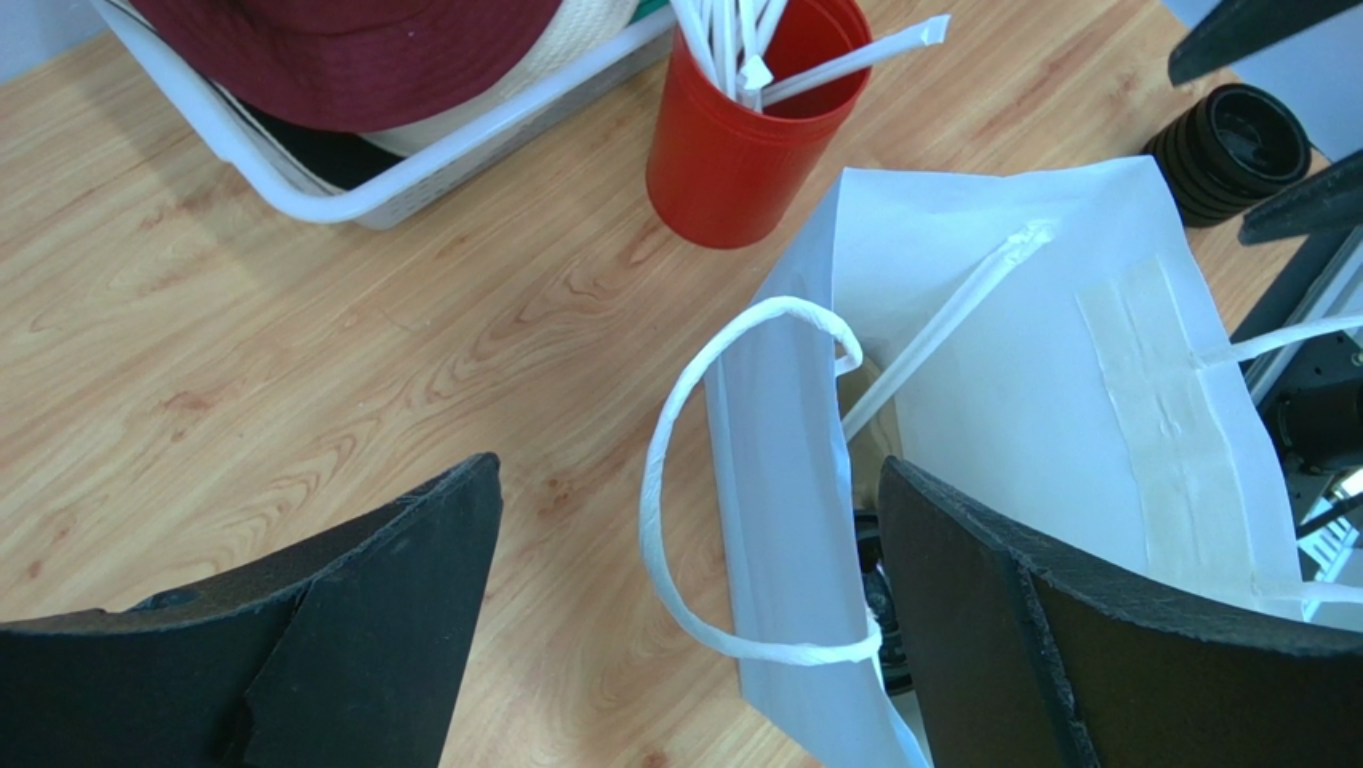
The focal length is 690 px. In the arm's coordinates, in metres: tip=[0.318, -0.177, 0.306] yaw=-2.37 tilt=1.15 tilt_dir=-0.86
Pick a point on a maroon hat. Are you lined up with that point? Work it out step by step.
Maroon hat: at (347, 64)
Where the gripper would land if lowered straight down: (621, 542)
Gap right in the picture ≈ -0.152 m
Gap up in the picture ≈ 0.223 m
Picture right, in the arm's axes = (cos(yaw), sin(yaw)) = (cos(-2.37), sin(-2.37)) = (-0.717, -0.697)
Picture up, in the arm's axes = (-sin(yaw), cos(yaw)) = (0.697, -0.717)
Move = gap right × picture right + gap up × picture up = -0.152 × (-0.717, -0.697) + 0.223 × (0.697, -0.717) = (0.264, -0.054) m
Goal = tip + move = (0.318, -0.177) + (0.264, -0.054) = (0.582, -0.231) m
Distance to move = √(0.264² + (-0.054)²) = 0.269 m
Lined up (within 0.02 m)? 0.269 ≥ 0.02, so no
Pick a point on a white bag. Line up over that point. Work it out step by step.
White bag: at (1015, 287)
Where the gripper would land if lowered straight down: (621, 542)
Gap right in the picture ≈ 0.163 m
Gap up in the picture ≈ 0.106 m
Picture right, in the arm's axes = (cos(yaw), sin(yaw)) = (cos(-2.37), sin(-2.37)) = (-0.717, -0.697)
Picture up, in the arm's axes = (-sin(yaw), cos(yaw)) = (0.697, -0.717)
Move = gap right × picture right + gap up × picture up = 0.163 × (-0.717, -0.697) + 0.106 × (0.697, -0.717) = (-0.043, -0.190) m
Goal = tip + move = (0.318, -0.177) + (-0.043, -0.190) = (0.275, -0.367) m
Distance to move = √((-0.043)² + (-0.190)²) = 0.195 m
Already lined up (within 0.02 m)? 0.195 ≥ 0.02, so no
